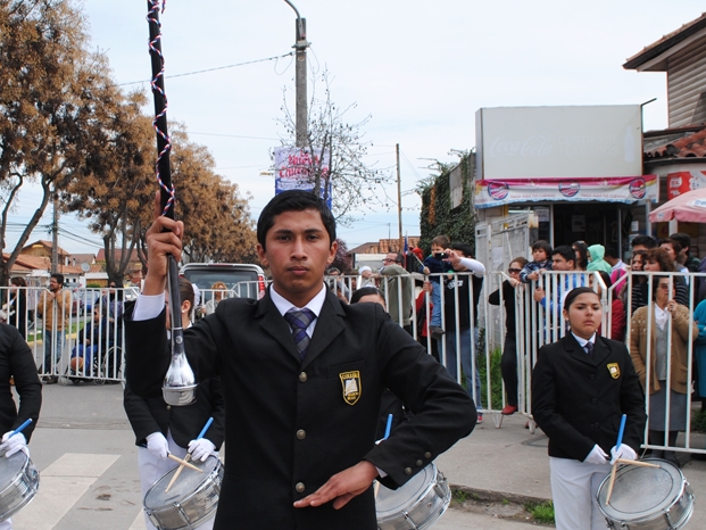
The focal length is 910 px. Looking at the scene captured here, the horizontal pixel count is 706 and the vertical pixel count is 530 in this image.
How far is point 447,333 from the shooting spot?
10.9m

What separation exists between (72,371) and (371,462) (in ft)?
40.7

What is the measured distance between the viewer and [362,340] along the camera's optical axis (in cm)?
286

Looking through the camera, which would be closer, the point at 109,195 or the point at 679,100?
the point at 679,100

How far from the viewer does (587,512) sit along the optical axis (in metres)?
5.11

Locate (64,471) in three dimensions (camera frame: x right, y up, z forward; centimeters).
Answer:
(-278, -200, 861)

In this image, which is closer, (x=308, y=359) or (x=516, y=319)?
(x=308, y=359)

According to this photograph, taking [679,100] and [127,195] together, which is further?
[127,195]

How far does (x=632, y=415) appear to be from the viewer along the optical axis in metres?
5.24

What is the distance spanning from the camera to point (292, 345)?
2.78 m

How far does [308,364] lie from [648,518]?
103 inches

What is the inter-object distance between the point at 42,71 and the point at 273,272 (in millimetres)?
20904

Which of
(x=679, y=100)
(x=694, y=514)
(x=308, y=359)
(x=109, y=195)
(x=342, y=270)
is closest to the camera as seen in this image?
(x=308, y=359)

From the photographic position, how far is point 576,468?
5117 mm

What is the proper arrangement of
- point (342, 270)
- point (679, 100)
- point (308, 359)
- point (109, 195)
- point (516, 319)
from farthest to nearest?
1. point (109, 195)
2. point (679, 100)
3. point (342, 270)
4. point (516, 319)
5. point (308, 359)

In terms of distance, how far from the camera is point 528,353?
10038 millimetres

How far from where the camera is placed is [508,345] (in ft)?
33.6

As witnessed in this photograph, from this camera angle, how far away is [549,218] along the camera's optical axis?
55.4 feet

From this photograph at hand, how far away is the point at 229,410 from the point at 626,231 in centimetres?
1547

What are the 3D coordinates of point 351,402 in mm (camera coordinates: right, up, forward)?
(-6, -415, 2783)

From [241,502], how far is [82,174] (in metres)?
29.5

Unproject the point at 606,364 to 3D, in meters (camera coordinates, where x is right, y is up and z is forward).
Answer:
(1.40, -0.55, 5.26)

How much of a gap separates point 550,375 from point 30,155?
24.2 metres
